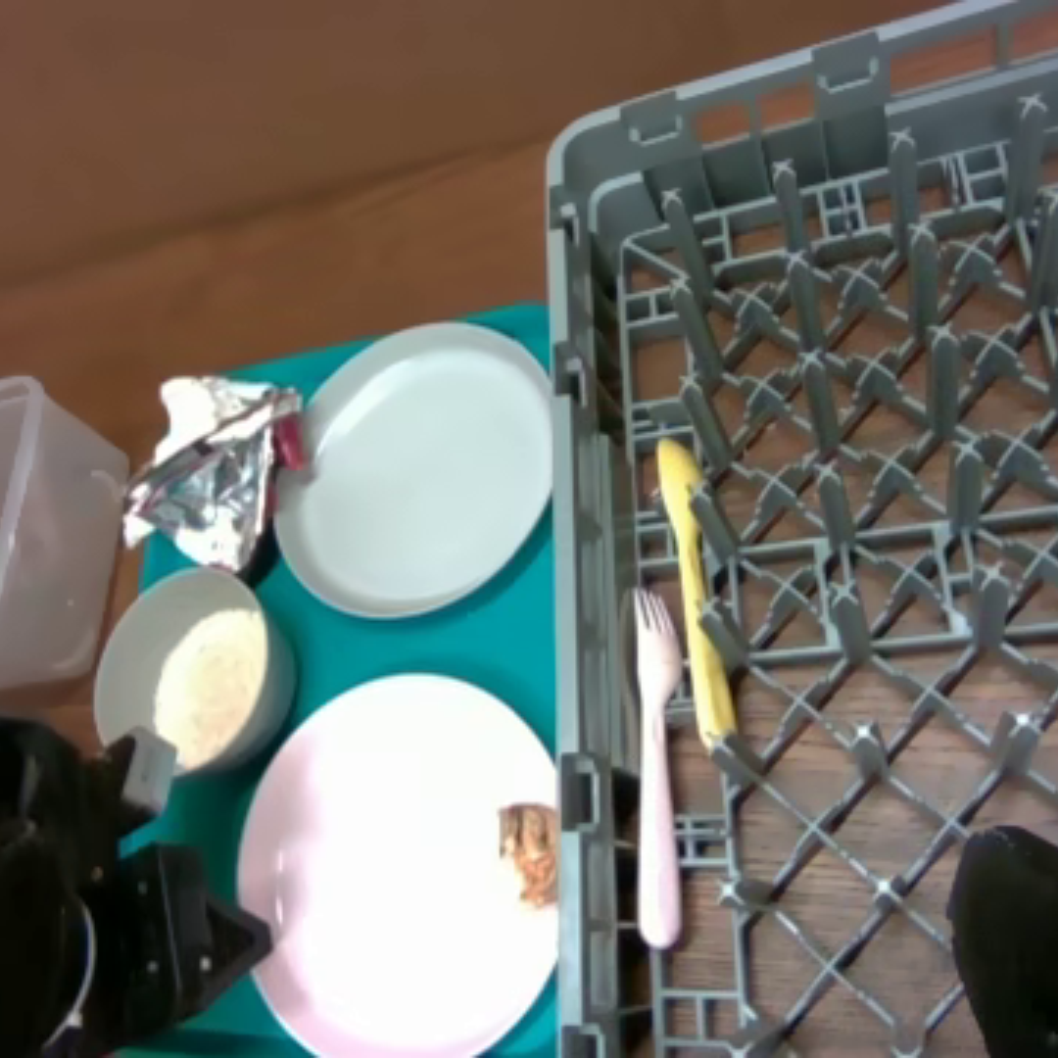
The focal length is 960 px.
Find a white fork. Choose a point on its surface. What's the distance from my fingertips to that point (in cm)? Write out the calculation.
Where the fingertips would meet: pixel (504, 874), depth ≈ 9.5 cm
White fork: pixel (662, 659), depth ≈ 43.8 cm
Ahead = object depth − fingertip depth = 43.8 − 9.5 = 34.3 cm
Right of the fingertips ≈ 7.2 cm
Down from the fingertips ≈ 2.8 cm
Total distance = √(ahead² + right² + down²) = √(34.3² + 7.2² + 2.8²) = 35.2 cm
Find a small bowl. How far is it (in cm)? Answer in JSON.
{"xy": [198, 592], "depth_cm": 56.5}
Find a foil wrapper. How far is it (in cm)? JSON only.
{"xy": [198, 498], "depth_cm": 58.7}
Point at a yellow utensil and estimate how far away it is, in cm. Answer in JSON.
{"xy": [680, 474], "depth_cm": 46.4}
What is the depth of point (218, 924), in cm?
44.4
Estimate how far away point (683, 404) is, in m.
0.493
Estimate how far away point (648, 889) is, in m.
0.399
